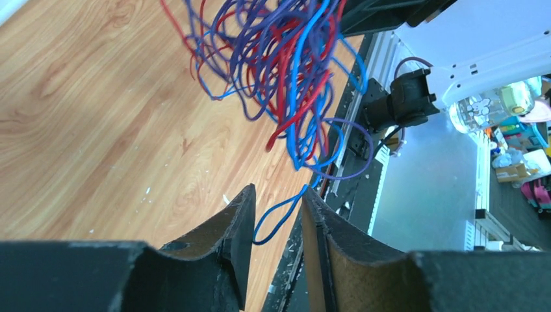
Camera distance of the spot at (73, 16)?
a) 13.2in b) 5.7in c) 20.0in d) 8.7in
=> a
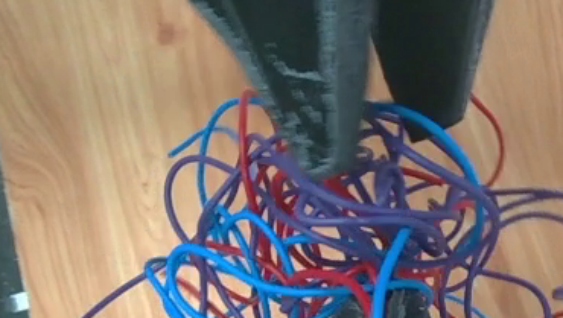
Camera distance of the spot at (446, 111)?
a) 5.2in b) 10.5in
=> a
